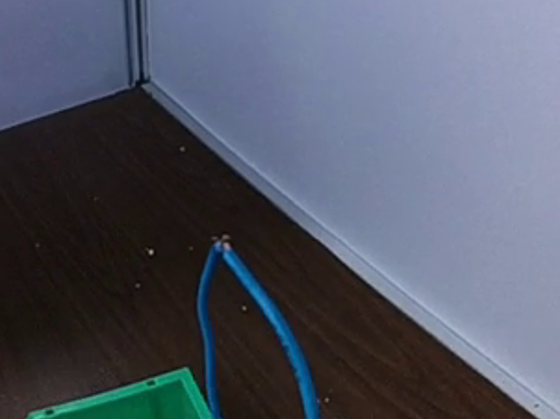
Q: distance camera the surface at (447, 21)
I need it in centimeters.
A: About 53.2 cm.
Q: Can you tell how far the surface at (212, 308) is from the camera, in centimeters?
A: Maybe 68.1 cm.
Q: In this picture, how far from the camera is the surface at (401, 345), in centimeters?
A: Approximately 65.3 cm.
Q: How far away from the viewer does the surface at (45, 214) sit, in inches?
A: Close to 30.6 in.
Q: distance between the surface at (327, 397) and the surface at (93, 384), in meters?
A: Estimated: 0.228 m.
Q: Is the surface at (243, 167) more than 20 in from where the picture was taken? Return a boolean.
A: True
